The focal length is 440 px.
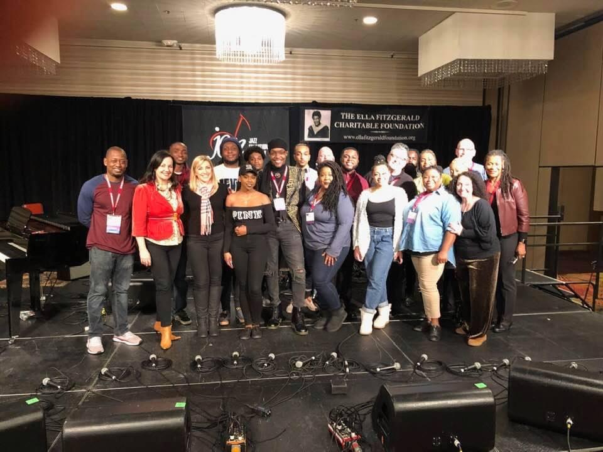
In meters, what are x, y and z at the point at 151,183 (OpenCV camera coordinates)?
(-1.06, -0.30, 3.13)

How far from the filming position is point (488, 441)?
203 cm

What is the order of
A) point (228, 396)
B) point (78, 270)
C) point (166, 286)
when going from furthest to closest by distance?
point (78, 270), point (166, 286), point (228, 396)

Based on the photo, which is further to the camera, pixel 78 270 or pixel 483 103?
pixel 483 103

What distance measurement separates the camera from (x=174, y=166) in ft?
11.4

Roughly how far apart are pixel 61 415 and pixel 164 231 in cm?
127

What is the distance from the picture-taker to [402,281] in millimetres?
4074

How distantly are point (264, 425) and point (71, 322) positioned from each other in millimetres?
2390

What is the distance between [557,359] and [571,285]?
11.3 feet

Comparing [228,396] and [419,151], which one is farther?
[419,151]

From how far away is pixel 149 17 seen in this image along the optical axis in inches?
204

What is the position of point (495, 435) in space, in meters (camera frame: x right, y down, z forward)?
(0.99, 1.07, 2.25)

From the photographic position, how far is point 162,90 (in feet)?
21.4

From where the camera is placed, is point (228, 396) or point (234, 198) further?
point (234, 198)

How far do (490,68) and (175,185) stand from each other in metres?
3.95

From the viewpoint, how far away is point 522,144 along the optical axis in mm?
6801

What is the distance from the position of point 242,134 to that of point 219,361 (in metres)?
4.31

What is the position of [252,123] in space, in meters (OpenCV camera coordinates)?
(-0.75, -1.54, 6.68)

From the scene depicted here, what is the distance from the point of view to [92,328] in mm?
3262

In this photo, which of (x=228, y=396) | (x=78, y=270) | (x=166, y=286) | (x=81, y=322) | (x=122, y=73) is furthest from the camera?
(x=122, y=73)

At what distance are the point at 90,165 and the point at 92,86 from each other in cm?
113

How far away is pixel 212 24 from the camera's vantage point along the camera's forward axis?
5430 mm

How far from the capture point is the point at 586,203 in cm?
638
